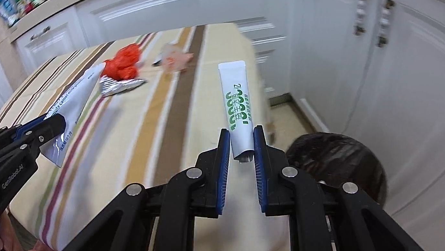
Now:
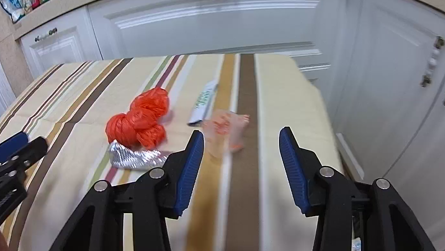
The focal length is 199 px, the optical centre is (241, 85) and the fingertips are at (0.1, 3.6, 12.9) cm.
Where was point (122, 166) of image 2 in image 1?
[107, 92]
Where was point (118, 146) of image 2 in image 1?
[106, 78]
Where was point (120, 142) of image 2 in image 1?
[108, 75]
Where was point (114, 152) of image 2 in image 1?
[102, 83]
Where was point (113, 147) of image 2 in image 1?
[102, 79]
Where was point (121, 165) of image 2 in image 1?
[107, 91]
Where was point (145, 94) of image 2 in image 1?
[125, 48]
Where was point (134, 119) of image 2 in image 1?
[117, 60]
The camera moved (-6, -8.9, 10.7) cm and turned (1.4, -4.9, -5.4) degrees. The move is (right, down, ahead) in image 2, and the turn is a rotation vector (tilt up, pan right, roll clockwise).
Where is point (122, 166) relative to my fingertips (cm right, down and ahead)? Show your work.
Same point in image 1: (107, 92)
Lens distortion: too large to triangulate
Depth by eye: about 17.6 cm
Right of the camera: about -13.0 cm
Down from the camera: about 8.9 cm
From the fingertips = (right, down, depth) - fingertips = (-13.0, 8.9, 17.6) - (0.1, 3.6, 12.9) = (-13.1, 5.3, 4.7) cm
Between the fingers? no
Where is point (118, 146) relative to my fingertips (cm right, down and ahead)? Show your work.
Same point in image 1: (106, 78)
Lens distortion: too large to triangulate
Depth by eye: about 17.7 cm
Right of the camera: about -13.2 cm
Down from the camera: about 6.6 cm
From the fingertips = (right, down, depth) - fingertips = (-13.2, 6.6, 17.7) - (0.1, 3.6, 12.9) = (-13.3, 3.0, 4.8) cm
Between the fingers? no
